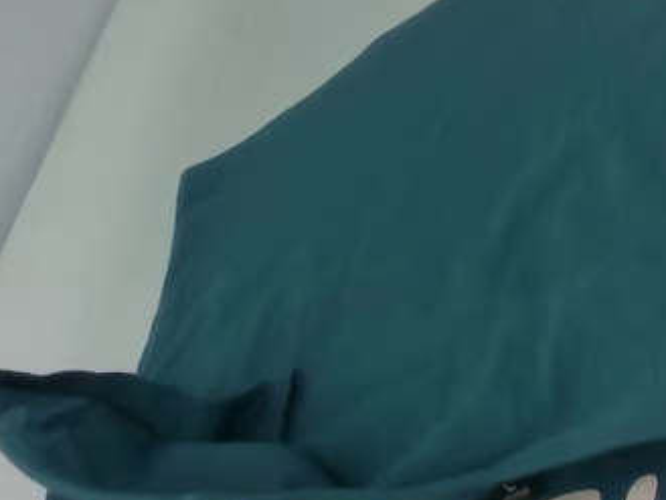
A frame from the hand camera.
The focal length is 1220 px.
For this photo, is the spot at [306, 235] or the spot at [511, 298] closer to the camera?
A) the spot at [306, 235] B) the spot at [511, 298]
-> B
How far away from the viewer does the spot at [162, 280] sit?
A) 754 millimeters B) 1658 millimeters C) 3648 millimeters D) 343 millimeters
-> A
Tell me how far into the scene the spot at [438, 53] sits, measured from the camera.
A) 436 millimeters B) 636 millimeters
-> B
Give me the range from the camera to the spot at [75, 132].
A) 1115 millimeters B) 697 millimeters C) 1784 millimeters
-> A
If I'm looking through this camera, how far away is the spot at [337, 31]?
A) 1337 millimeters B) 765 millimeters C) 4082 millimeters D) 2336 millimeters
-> B
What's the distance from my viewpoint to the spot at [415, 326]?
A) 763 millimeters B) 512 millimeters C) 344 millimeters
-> B
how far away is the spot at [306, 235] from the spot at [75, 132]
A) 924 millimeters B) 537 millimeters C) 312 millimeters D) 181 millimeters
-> B
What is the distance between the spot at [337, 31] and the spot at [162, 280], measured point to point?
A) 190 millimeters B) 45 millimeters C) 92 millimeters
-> A
